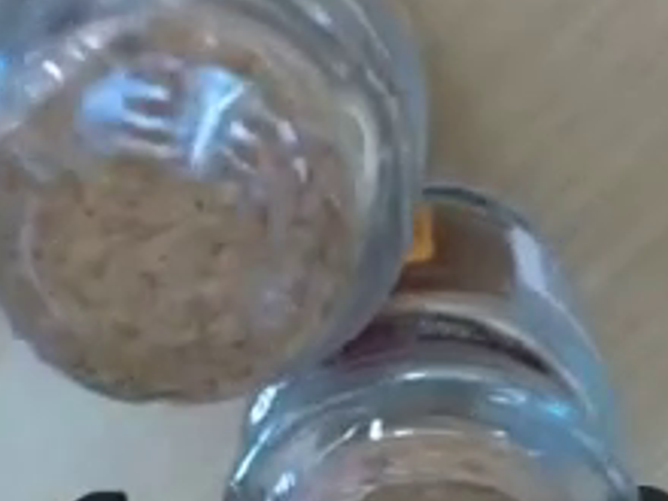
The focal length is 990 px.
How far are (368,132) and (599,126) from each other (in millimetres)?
57

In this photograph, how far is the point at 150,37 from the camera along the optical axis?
0.074 meters

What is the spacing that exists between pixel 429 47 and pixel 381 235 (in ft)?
0.165

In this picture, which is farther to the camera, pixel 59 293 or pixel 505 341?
pixel 505 341

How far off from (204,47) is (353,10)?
0.91 inches

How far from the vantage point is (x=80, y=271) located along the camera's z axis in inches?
3.01

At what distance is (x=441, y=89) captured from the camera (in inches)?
5.05

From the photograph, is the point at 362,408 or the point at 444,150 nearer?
the point at 362,408

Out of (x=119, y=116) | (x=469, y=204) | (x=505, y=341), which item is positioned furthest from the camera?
(x=469, y=204)

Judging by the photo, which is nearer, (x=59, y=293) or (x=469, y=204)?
(x=59, y=293)

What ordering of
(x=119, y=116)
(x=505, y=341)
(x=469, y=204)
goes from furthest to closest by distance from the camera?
(x=469, y=204) → (x=505, y=341) → (x=119, y=116)

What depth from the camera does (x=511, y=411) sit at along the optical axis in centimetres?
8.8

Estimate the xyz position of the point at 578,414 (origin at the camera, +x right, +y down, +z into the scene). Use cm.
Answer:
(2.3, 1.6, 9.4)

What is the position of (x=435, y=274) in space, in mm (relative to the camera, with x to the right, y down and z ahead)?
(11, 3, 107)

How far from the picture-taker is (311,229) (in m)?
0.077

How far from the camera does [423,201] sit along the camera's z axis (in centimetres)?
12.5

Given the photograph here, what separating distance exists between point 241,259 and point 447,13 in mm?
61

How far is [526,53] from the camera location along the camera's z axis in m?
0.126

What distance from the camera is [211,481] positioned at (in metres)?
0.156

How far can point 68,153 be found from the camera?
0.074 meters

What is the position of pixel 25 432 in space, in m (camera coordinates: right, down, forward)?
(-0.050, 0.029, 0.155)

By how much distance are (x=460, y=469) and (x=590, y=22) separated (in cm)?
6.5
